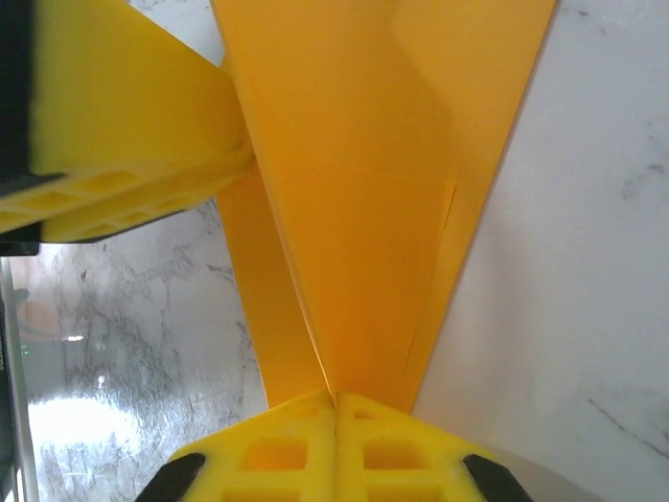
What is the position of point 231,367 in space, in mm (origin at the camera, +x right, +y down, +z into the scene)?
(-33, 37, 133)

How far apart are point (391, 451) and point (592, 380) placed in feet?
0.118

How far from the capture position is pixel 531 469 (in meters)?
0.072

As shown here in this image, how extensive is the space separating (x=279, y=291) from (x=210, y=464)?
5.8cm

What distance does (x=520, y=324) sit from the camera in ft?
0.253

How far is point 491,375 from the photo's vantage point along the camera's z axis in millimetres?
79

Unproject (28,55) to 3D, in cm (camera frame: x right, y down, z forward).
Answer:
(-4.6, -3.0, 6.1)

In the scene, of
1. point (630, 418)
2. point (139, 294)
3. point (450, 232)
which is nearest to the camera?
point (630, 418)

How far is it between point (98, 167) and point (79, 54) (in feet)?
0.058

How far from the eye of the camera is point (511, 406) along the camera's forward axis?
76 millimetres

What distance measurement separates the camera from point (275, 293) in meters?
0.116

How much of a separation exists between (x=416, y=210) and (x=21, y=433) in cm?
31.5

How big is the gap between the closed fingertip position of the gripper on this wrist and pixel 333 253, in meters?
0.037

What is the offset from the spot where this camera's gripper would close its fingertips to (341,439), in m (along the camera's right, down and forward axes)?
(0.001, -0.005, -0.025)

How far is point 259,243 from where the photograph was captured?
12.1 centimetres

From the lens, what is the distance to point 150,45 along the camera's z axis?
0.072 meters

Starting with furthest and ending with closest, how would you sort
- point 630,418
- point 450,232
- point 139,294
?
1. point 139,294
2. point 450,232
3. point 630,418

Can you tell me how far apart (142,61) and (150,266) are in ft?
0.412

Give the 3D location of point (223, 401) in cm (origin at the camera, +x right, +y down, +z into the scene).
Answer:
(-3.6, 4.8, 13.3)

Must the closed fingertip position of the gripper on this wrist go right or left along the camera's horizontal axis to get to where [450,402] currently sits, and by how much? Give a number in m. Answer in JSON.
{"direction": "right", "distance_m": 0.023}

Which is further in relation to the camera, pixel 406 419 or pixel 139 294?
pixel 139 294

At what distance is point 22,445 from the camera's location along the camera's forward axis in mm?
266

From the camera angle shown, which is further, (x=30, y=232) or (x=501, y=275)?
(x=30, y=232)

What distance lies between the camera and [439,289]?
3.50 inches

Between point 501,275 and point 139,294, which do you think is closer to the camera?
point 501,275

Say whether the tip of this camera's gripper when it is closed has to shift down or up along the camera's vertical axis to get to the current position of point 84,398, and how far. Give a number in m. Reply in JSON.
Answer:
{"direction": "down", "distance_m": 0.038}
